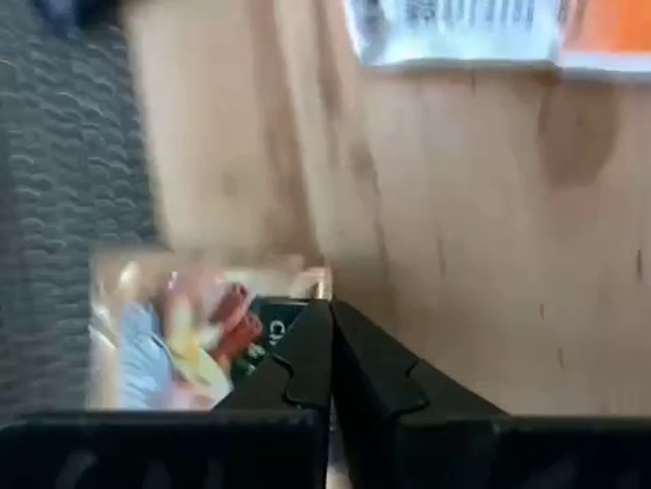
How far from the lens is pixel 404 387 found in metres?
0.07

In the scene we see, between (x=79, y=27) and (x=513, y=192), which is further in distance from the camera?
(x=79, y=27)

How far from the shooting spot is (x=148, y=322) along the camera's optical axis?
0.401 ft

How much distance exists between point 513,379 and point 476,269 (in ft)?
0.09

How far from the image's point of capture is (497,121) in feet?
0.36

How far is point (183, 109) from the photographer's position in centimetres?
12.6

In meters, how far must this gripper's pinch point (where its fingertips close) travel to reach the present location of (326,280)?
0.01

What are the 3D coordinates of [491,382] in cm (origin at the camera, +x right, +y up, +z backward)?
(4.1, -3.4, -11.2)

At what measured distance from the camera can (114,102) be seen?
0.13 metres

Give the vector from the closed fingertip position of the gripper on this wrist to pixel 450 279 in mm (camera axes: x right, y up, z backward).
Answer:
(28, 11, -3)

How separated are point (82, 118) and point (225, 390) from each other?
0.312 feet

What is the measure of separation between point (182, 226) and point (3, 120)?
3.02 inches

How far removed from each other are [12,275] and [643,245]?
18.2cm

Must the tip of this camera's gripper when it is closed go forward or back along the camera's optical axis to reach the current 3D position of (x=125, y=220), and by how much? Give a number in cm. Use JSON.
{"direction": "forward", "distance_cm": 2.2}

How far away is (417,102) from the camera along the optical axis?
0.11m

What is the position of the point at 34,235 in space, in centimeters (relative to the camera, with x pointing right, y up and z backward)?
(-9.6, 0.3, -13.8)

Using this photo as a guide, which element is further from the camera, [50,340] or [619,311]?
[50,340]

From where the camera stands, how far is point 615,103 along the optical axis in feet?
0.34

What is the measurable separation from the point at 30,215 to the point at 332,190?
10.2cm

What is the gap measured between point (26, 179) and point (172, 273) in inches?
2.58

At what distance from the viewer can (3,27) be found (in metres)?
0.14

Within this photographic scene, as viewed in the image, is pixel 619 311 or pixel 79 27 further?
pixel 79 27

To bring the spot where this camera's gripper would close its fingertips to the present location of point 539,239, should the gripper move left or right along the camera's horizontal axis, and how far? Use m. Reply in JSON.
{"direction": "right", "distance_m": 0.048}

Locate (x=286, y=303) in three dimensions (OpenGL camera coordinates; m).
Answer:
(-0.010, -0.015, -0.114)

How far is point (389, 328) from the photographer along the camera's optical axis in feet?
0.38
